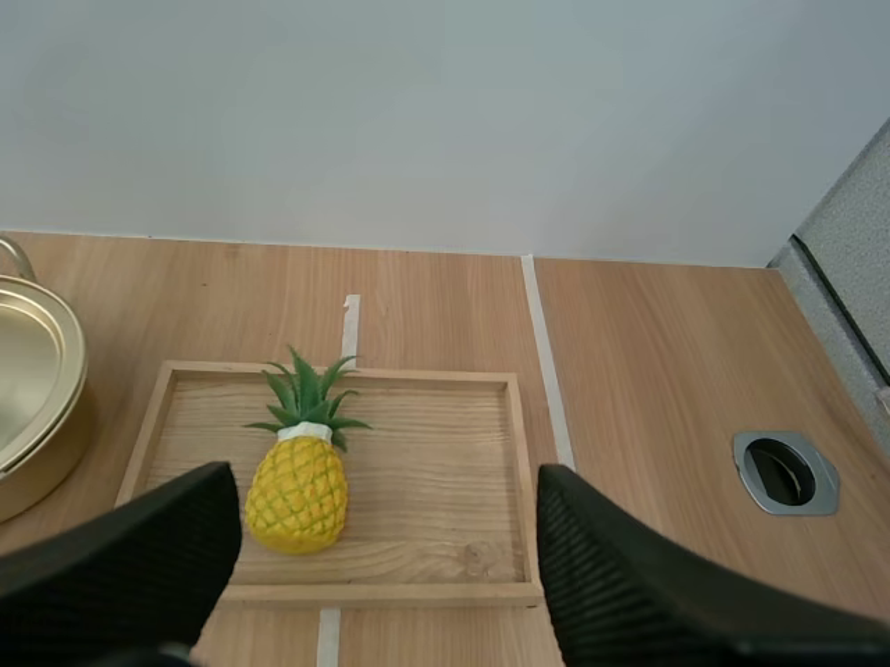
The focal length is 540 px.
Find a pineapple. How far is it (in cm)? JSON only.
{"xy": [295, 507], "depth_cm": 29.3}
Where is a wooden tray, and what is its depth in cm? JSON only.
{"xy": [440, 520], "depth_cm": 35.4}
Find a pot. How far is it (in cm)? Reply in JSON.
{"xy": [45, 396], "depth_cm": 31.0}
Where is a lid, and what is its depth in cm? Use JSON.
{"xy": [42, 334], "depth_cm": 33.6}
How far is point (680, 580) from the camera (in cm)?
6.6
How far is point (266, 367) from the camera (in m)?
0.391
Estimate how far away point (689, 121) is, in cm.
41.7
